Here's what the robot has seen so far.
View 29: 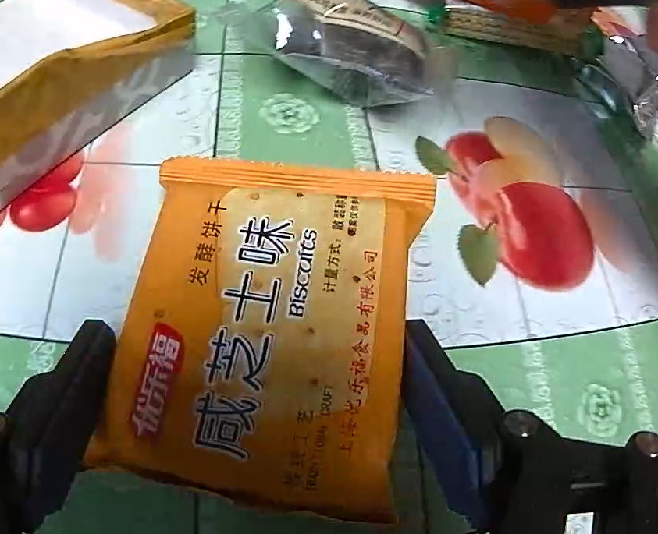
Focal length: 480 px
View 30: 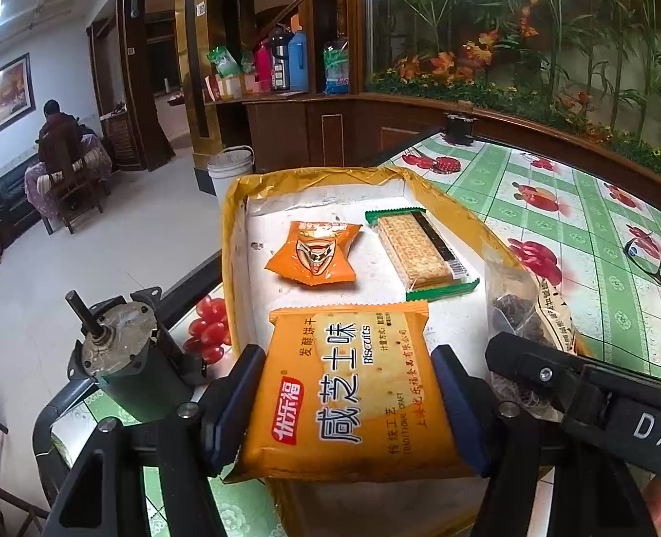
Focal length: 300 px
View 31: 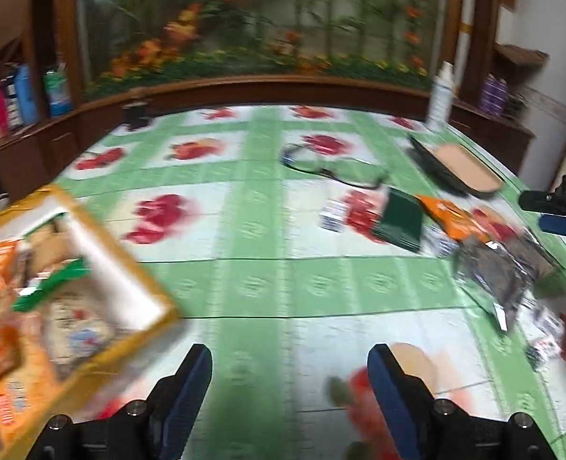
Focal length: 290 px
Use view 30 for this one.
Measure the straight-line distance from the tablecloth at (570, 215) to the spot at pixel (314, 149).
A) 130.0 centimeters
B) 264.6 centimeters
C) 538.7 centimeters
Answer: A)
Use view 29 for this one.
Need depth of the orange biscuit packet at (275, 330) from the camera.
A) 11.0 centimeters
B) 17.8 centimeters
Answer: A)
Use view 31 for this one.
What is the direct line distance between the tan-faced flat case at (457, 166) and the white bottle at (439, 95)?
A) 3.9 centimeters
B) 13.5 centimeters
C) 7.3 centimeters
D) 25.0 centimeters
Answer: D)
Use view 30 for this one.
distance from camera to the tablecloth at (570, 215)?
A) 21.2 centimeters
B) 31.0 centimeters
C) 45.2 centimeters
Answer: B)
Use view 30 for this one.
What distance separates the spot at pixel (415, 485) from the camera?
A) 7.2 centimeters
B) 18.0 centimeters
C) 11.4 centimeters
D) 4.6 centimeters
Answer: C)
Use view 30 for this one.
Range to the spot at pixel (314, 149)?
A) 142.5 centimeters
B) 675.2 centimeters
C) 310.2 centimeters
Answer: A)
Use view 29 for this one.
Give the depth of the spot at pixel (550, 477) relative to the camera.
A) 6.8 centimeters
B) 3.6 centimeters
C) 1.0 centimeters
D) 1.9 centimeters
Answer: A)
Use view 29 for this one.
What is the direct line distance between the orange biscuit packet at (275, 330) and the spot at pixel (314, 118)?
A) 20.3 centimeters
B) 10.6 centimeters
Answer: B)
